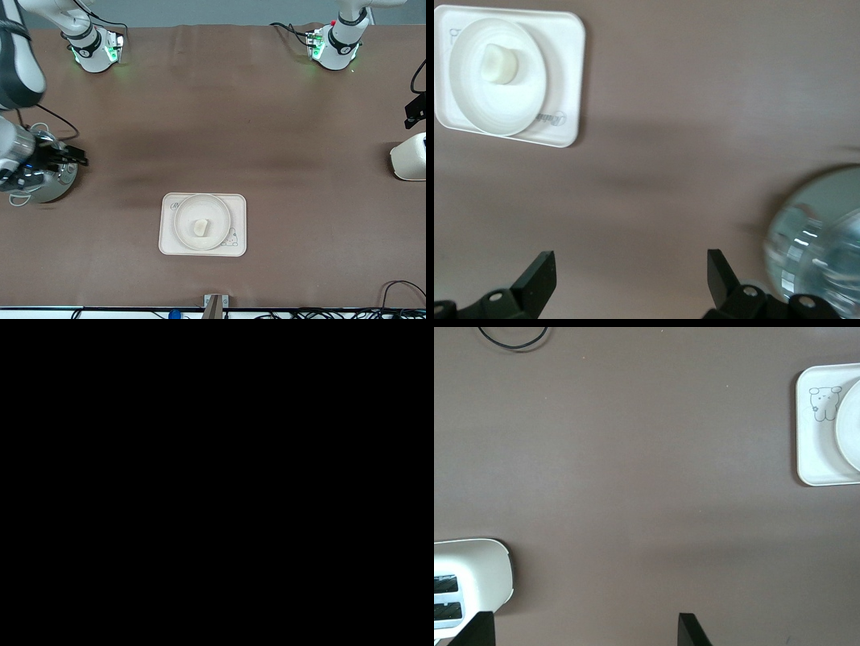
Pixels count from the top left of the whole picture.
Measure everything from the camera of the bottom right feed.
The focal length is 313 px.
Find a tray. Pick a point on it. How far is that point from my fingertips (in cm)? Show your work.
Where the fingertips would meet: at (586, 631), depth ≈ 16.4 cm
Tray: at (812, 453), depth ≈ 59.0 cm
Forward = object depth - fingertip depth = 59.0 - 16.4 = 42.6 cm
Right of the fingertips ≈ 40.6 cm
Down from the fingertips ≈ -17.7 cm
Total distance = √(forward² + right² + down²) = √(42.6² + 40.6² + (-17.7)²) = 61.5 cm
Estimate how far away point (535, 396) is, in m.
0.59
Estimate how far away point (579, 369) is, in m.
0.59
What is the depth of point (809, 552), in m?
0.61
